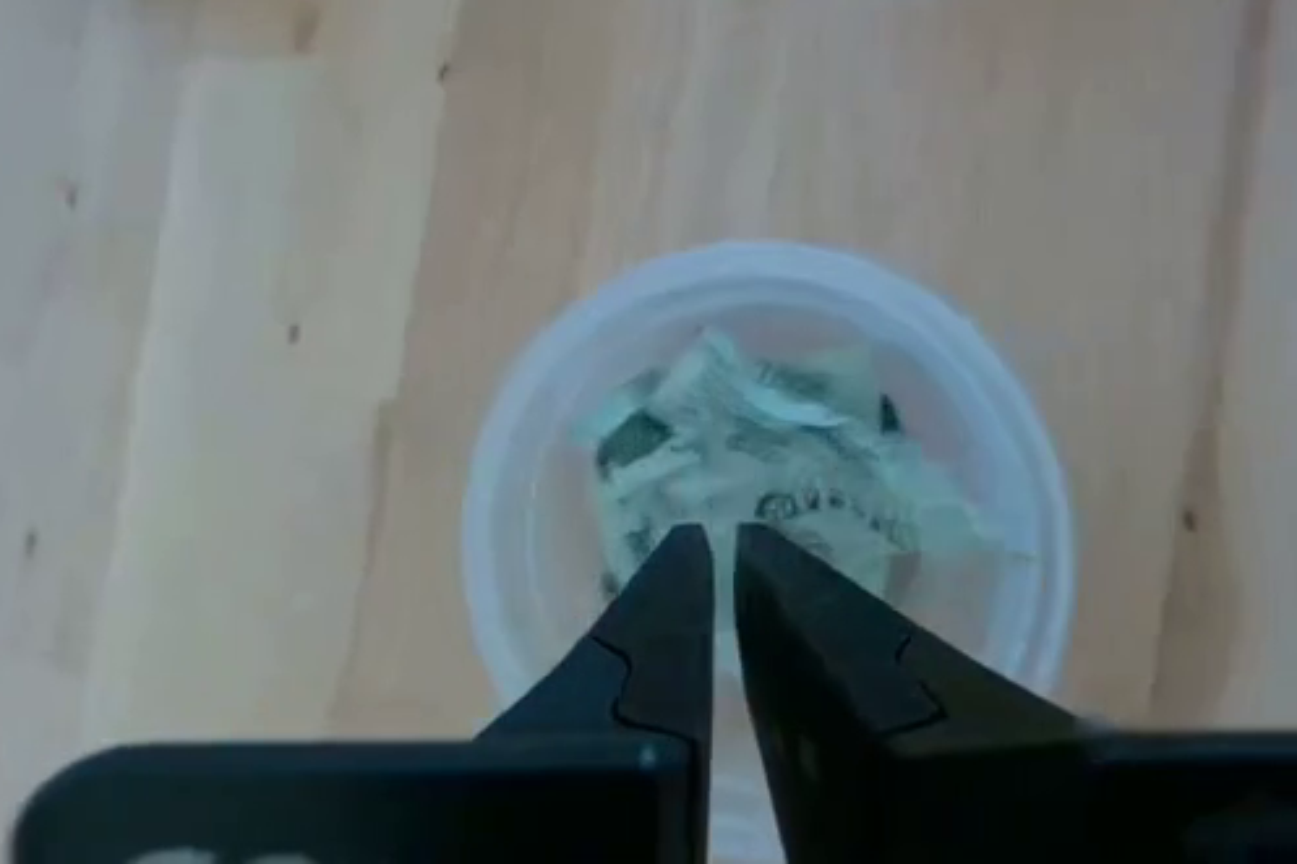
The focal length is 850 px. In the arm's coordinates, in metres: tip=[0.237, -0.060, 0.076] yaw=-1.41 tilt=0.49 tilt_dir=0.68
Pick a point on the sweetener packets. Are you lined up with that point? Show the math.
Sweetener packets: at (765, 468)
Going straight down, the gripper lands at: (781, 512)
Gap right in the image ≈ 0.000 m
Gap up in the image ≈ 0.010 m
Image right, in the arm's axes = (cos(yaw), sin(yaw)) = (cos(-1.41), sin(-1.41)) = (0.160, -0.987)
Image up, in the arm's axes = (-sin(yaw), cos(yaw)) = (0.987, 0.160)
Move = gap right · image right + gap up · image up = 0.000 · (0.160, -0.987) + 0.010 · (0.987, 0.160) = (0.010, 0.002) m
New position = tip + move = (0.237, -0.060) + (0.010, 0.002) = (0.247, -0.058) m
Distance to move = √(0.010² + 0.002²) = 0.010 m
Lined up (within 0.02 m)? 0.010 < 0.02, so yes
